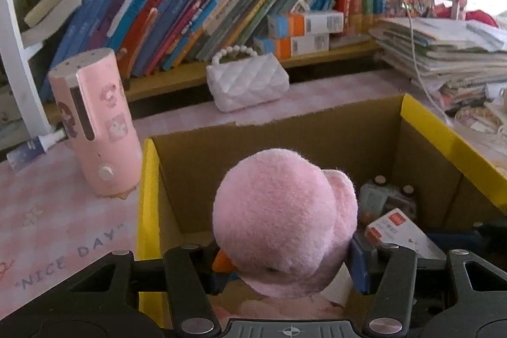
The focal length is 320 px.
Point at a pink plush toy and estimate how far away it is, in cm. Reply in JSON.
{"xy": [285, 215], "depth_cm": 9.4}
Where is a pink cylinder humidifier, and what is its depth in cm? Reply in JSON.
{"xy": [85, 83], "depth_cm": 26.5}
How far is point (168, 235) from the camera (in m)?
0.219
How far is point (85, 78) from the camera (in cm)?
26.4
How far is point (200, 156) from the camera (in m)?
0.255
